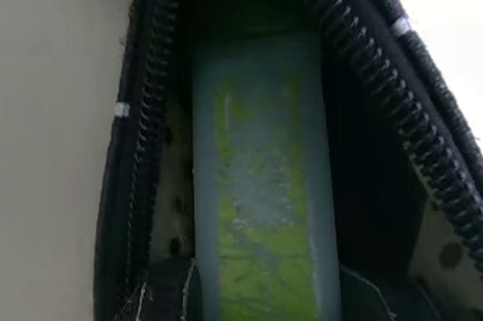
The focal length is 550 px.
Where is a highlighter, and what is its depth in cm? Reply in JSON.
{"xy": [264, 200], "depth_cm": 8.8}
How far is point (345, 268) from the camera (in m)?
0.084
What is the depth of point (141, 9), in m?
0.078
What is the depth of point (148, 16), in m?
0.078
